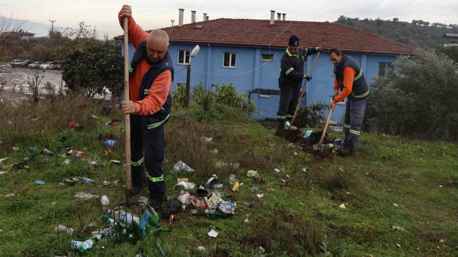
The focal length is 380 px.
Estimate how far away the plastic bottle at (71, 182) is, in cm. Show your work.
Edge pixels: (62, 182), (78, 180)
True span ≈ 18.8 cm
Span in pixels = √((78 − 62)² + (182 − 180)²) = 16 px
Depth = focal length × true span / span in pixels = 380 × 18.8 / 16 = 446.5 cm
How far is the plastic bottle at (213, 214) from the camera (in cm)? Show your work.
Edge pixels: (190, 212), (231, 215)
True span ≈ 39.9 cm
Span in pixels = √((231 − 190)² + (215 − 212)²) = 41 px
Depth = focal length × true span / span in pixels = 380 × 39.9 / 41 = 369.8 cm
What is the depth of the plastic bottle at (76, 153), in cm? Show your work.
Edge pixels: (67, 151), (86, 155)
True span ≈ 27.9 cm
Span in pixels = √((86 − 67)² + (155 − 151)²) = 19 px
Depth = focal length × true span / span in pixels = 380 × 27.9 / 19 = 558.0 cm
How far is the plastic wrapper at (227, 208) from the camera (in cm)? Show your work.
Edge pixels: (216, 207), (236, 207)
True span ≈ 20.1 cm
Span in pixels = 236 − 216 = 20 px
Depth = focal length × true span / span in pixels = 380 × 20.1 / 20 = 381.9 cm
